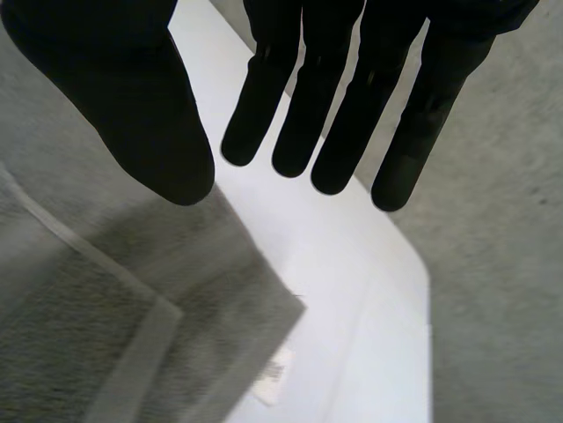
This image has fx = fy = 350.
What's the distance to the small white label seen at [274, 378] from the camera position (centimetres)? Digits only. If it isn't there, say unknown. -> 24.3
